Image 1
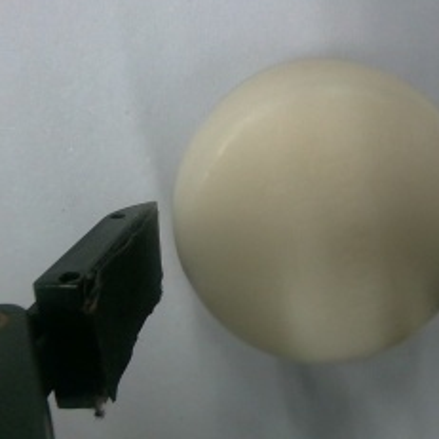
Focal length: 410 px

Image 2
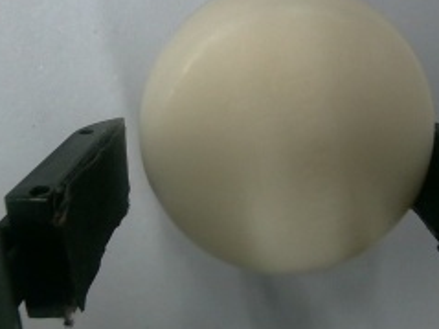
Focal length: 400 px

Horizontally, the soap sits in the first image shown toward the right.
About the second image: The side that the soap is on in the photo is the right.
